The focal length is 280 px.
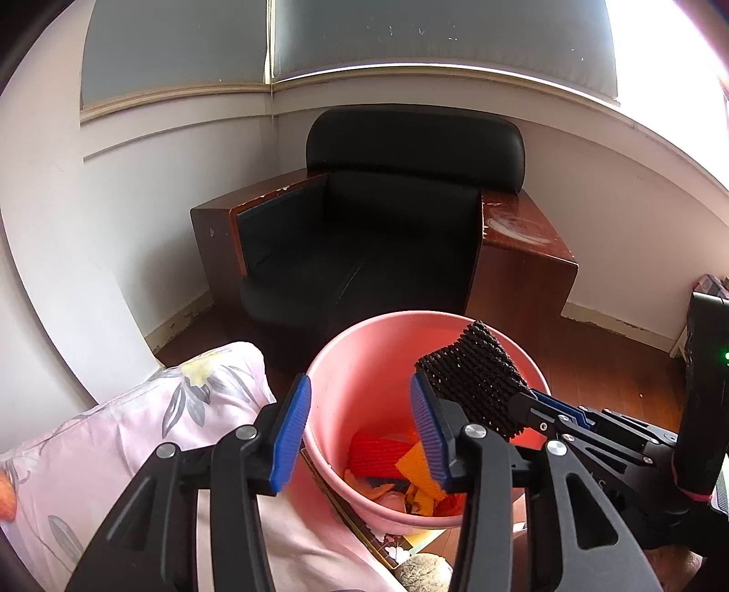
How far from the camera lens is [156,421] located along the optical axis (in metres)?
0.212

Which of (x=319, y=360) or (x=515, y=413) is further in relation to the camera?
(x=319, y=360)

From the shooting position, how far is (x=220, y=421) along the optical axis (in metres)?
0.222

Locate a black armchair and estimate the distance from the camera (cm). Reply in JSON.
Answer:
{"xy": [387, 218], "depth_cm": 89.0}

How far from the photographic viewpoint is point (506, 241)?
1.329 ft

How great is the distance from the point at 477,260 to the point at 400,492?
0.365m

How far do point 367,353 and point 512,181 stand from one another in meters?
0.797

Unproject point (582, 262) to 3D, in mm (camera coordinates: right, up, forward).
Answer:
(951, 202, 935)

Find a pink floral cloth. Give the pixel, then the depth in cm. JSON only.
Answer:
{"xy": [136, 432], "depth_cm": 19.5}

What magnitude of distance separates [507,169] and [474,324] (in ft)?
2.573

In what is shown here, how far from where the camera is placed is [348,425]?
331mm

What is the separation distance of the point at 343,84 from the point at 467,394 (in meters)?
1.242

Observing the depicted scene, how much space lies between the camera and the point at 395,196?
866mm

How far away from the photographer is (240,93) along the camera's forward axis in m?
0.879

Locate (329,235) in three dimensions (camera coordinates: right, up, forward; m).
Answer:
(-0.110, 0.240, 0.894)

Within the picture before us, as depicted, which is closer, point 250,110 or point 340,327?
point 340,327

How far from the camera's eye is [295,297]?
62.6 centimetres

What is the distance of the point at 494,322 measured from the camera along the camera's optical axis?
1.558 feet

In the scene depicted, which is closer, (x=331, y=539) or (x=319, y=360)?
(x=331, y=539)
